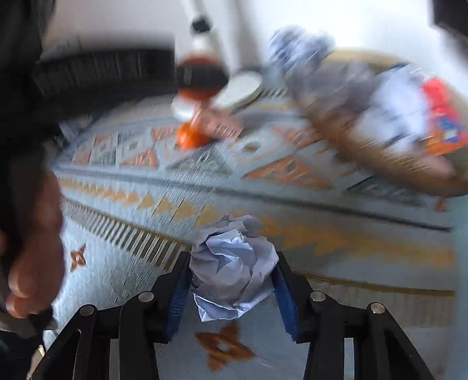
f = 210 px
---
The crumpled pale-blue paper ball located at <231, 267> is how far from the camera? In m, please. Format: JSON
{"answer_m": 0.103}
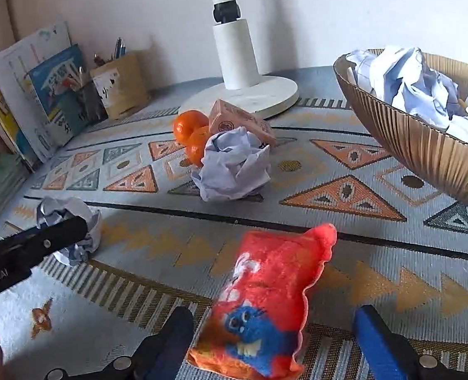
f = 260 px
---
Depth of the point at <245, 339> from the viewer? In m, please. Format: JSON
{"answer_m": 0.090}
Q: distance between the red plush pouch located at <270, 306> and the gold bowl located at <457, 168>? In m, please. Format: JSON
{"answer_m": 0.112}
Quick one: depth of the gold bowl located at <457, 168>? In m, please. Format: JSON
{"answer_m": 0.090}
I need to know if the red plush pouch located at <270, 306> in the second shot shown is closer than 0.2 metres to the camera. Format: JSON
{"answer": true}
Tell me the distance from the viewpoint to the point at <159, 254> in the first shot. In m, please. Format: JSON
{"answer_m": 0.182}
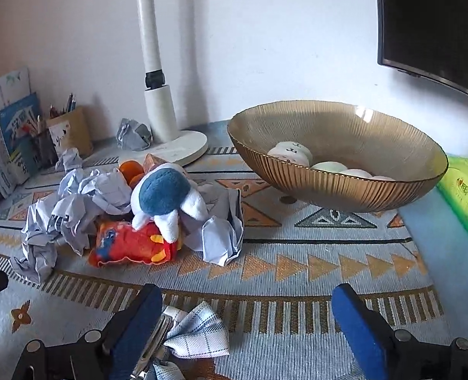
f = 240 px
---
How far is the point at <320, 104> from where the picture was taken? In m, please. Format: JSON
{"answer_m": 0.360}
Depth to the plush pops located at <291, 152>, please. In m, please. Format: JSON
{"answer_m": 0.261}
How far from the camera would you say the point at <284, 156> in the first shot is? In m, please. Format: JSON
{"answer_m": 0.224}
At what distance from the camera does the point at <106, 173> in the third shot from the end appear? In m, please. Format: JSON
{"answer_m": 0.303}
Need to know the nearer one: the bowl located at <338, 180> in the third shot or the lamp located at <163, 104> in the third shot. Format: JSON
{"answer": "bowl"}
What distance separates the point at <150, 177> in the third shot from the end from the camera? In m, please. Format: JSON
{"answer_m": 0.260}
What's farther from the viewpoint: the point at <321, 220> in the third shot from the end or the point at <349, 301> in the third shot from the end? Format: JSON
{"answer": "point at <321, 220> in the third shot from the end"}
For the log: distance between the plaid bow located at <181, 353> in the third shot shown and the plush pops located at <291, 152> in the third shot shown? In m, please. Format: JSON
{"answer_m": 0.224}
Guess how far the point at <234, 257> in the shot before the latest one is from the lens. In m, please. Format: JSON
{"answer_m": 0.149}
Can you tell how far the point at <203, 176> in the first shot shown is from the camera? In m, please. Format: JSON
{"answer_m": 0.234}
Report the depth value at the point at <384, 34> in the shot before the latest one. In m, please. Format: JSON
{"answer_m": 0.265}
